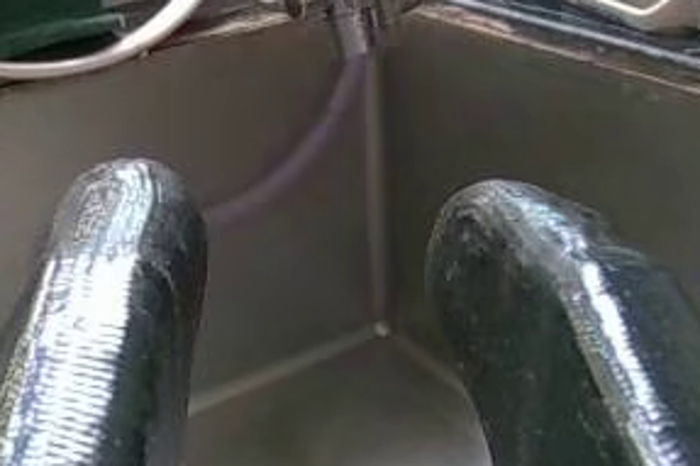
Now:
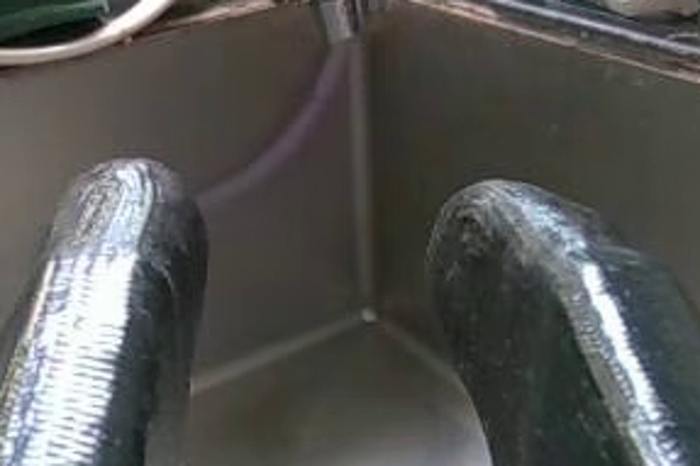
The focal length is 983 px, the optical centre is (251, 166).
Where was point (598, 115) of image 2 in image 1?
[614, 130]
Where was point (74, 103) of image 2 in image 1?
[89, 117]
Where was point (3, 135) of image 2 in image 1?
[19, 149]
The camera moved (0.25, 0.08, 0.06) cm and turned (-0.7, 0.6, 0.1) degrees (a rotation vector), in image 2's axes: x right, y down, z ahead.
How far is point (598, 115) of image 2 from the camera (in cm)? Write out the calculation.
Same point in image 1: (614, 130)
Lens distortion: small
With the camera's turn undone = (614, 130) rotated by (0.7, -0.6, -0.1) degrees = (602, 118)
Disparity in x = 602 − 598 = 4 px, too small to triangulate
Depth ≈ 42.5 cm
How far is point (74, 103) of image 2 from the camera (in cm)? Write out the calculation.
Same point in image 1: (89, 117)
Lens distortion: small
With the camera's turn undone = (89, 117) rotated by (0.7, -0.6, -0.1) degrees = (78, 105)
Disparity in x = 78 − 74 = 4 px, too small to triangulate
Depth ≈ 49.1 cm
